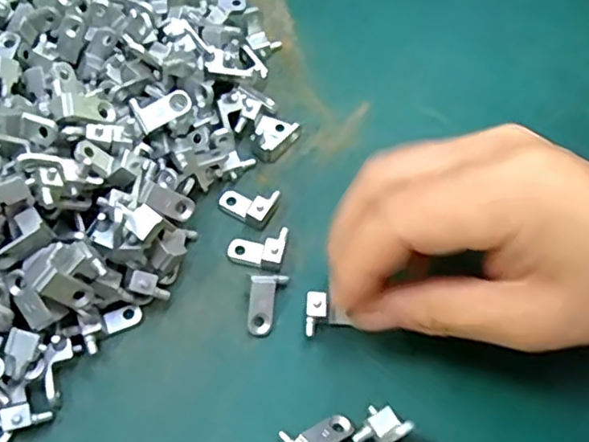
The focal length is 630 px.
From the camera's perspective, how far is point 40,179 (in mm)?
221

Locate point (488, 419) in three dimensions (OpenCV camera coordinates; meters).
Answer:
(0.072, 0.075, 0.238)

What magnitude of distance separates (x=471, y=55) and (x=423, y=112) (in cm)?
4.6

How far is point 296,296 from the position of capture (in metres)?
0.255

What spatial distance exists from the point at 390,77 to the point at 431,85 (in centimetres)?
2.0

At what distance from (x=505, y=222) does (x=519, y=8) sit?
194 mm

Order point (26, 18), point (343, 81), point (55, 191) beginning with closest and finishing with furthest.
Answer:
point (55, 191) → point (26, 18) → point (343, 81)

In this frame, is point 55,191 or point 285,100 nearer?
point 55,191

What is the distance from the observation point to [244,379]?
9.39 inches

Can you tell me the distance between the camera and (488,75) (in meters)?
0.309

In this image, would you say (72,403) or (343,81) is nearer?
(72,403)

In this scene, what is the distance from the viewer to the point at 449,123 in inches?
11.55

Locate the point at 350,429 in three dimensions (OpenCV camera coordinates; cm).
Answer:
(2.0, 7.6, 23.0)

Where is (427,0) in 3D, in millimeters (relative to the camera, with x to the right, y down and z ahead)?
(70, -116, 334)

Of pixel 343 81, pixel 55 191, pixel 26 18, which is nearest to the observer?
pixel 55 191

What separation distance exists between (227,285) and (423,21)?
0.578 feet

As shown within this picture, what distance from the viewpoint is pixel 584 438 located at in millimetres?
236

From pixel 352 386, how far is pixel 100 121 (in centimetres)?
14.1

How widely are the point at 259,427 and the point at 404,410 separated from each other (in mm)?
54

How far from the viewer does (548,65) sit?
12.28 inches

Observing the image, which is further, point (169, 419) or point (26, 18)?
point (26, 18)

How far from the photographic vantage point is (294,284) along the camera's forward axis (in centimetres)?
25.8

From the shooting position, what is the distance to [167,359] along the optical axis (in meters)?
0.242
